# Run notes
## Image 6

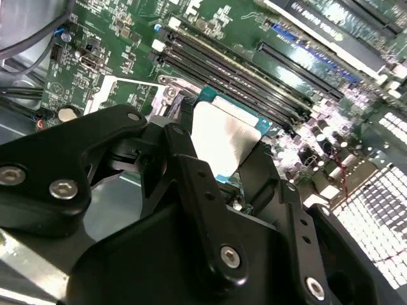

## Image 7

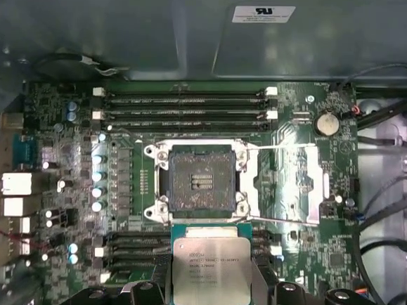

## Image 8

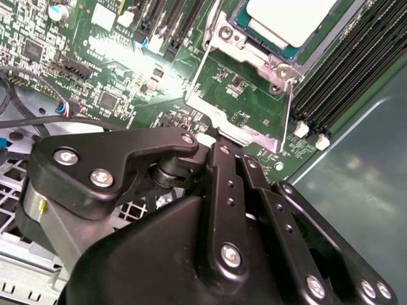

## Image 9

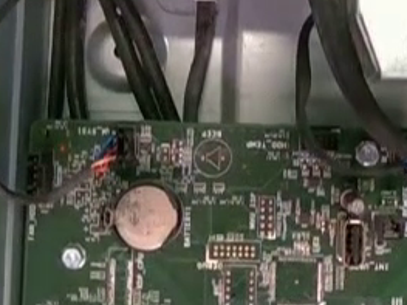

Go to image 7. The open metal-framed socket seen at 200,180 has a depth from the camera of 25 cm.
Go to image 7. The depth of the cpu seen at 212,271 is 15 cm.
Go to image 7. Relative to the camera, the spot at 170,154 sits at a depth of 25 cm.
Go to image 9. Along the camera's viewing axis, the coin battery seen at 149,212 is 20 cm out.
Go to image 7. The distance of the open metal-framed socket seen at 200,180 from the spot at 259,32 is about 13 cm.
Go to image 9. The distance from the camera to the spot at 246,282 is 20 cm.
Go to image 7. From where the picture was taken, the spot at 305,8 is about 14 cm away.
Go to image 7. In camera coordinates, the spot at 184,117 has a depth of 25 cm.
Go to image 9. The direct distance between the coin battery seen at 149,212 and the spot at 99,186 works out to 2 cm.
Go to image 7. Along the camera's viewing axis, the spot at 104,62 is 22 cm out.
